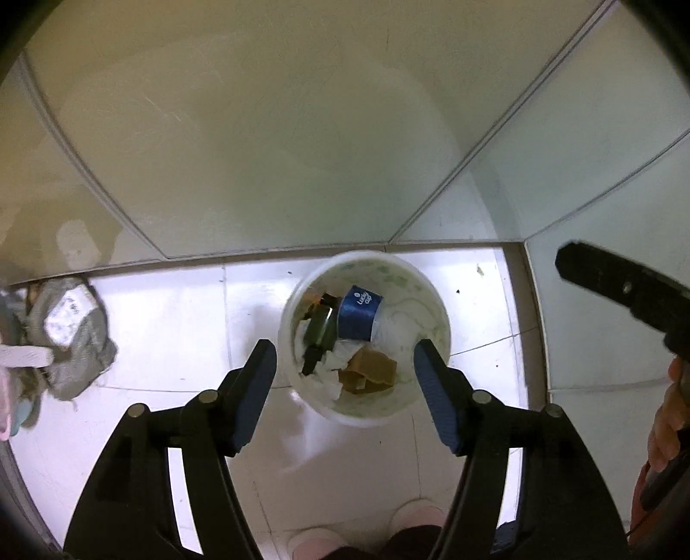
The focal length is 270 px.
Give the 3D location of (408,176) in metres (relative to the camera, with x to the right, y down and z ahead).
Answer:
(0.069, -0.111, 0.269)

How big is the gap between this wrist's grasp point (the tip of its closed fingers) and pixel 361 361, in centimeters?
21.9

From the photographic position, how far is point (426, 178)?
27.5 cm

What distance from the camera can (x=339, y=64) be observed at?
0.13 m

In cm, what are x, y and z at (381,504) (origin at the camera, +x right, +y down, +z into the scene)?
(6.3, 40.4, 33.9)

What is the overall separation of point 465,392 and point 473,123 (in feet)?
0.73

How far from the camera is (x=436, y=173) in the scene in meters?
0.27

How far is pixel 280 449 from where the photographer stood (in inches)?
13.28

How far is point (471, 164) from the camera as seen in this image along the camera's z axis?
25.3cm

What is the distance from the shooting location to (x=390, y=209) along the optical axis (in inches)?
13.24

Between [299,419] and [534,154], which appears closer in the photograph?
[534,154]

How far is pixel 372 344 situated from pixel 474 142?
0.29 m

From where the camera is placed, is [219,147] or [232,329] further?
[232,329]

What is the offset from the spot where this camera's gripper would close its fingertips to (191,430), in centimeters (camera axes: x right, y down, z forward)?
(-4.2, 0.7, -7.6)

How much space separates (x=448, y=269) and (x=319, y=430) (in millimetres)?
368

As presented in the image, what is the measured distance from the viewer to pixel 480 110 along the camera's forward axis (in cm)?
17.1

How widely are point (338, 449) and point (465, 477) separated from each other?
38.5 centimetres

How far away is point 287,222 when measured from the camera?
0.33m

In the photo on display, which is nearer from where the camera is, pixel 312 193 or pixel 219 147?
pixel 219 147

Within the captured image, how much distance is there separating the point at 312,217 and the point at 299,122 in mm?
156

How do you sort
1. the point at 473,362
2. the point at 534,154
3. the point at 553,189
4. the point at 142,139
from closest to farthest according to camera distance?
the point at 142,139 → the point at 534,154 → the point at 553,189 → the point at 473,362

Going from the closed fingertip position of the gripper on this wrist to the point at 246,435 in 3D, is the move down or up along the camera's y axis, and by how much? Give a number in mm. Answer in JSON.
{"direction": "down", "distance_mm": 18}

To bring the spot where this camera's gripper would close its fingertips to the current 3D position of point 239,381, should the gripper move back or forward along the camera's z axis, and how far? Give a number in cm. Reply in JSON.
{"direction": "back", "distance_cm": 4.8}

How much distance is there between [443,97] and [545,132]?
0.458 feet

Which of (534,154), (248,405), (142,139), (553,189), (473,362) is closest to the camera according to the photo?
(248,405)

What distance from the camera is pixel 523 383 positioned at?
473 millimetres

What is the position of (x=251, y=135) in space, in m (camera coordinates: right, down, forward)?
(-0.074, -0.112, 0.177)
